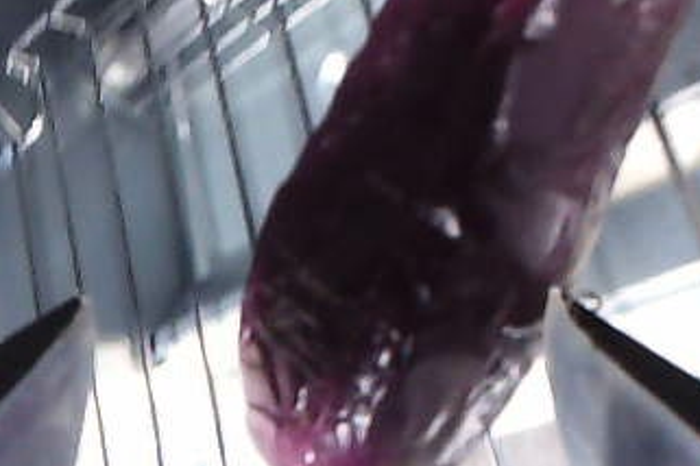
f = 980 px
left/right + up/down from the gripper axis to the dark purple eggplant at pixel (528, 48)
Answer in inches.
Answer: 1.1 in right, then 1.4 in up
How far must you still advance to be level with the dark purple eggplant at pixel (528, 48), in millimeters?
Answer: ~11 mm
